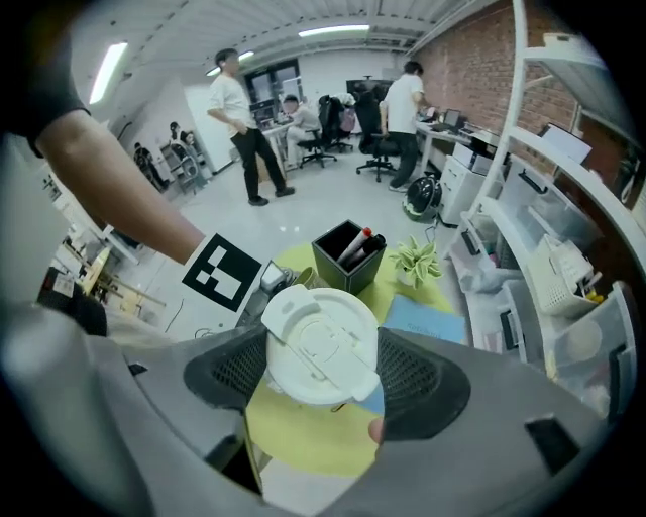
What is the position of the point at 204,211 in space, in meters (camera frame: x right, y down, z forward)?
(-1.912, -0.706, 2.053)

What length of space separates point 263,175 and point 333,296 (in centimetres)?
271.7

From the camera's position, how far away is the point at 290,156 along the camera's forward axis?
2327 millimetres

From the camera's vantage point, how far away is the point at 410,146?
1415mm

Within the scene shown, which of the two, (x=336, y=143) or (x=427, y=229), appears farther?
(x=336, y=143)

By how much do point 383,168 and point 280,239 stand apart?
202.7 cm

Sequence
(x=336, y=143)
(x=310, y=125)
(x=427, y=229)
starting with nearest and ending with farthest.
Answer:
(x=427, y=229)
(x=310, y=125)
(x=336, y=143)

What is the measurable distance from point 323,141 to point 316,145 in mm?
136

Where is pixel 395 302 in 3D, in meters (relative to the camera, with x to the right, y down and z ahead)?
(0.144, 0.094, 0.281)

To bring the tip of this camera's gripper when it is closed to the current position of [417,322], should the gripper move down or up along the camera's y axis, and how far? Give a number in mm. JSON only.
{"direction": "down", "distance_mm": 72}

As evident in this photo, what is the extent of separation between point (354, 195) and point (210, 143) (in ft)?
12.765

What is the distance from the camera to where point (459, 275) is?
772 mm

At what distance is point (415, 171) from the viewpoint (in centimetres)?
211.2

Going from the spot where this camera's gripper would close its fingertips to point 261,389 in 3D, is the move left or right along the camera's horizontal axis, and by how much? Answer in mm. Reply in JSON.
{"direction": "left", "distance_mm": 101}

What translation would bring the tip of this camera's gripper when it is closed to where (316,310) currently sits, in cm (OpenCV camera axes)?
(0.2, -1.3, 0.0)

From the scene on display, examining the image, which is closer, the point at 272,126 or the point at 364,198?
the point at 364,198

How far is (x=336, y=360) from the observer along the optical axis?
0.080 meters

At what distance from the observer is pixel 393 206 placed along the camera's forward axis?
155.6 cm

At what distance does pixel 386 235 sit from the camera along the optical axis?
4.290ft

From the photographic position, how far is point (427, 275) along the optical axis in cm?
25.4

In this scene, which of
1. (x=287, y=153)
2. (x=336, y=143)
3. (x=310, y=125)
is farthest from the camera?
(x=336, y=143)

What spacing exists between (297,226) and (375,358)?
1505mm

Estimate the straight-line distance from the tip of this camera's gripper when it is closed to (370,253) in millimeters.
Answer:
168

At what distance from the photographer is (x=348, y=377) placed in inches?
2.97

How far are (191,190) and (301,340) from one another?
450.5 centimetres

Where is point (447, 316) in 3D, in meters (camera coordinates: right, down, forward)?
(0.239, 0.118, 0.233)

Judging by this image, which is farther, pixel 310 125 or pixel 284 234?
pixel 310 125
